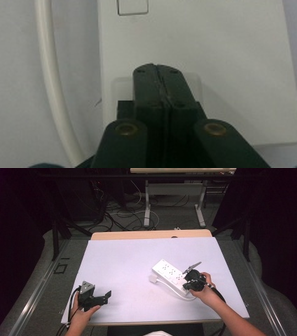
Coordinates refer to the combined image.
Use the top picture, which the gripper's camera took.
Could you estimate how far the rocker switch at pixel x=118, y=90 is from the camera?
The rocker switch at pixel x=118, y=90 sits about 11.5 cm away.
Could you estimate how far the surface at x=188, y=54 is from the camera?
The surface at x=188, y=54 sits about 12.0 cm away.
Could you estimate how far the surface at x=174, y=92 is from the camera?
The surface at x=174, y=92 sits about 8.3 cm away.
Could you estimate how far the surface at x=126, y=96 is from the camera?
The surface at x=126, y=96 sits about 10.9 cm away.
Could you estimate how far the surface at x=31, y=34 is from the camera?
The surface at x=31, y=34 sits about 14.3 cm away.
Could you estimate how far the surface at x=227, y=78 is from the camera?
The surface at x=227, y=78 sits about 12.0 cm away.
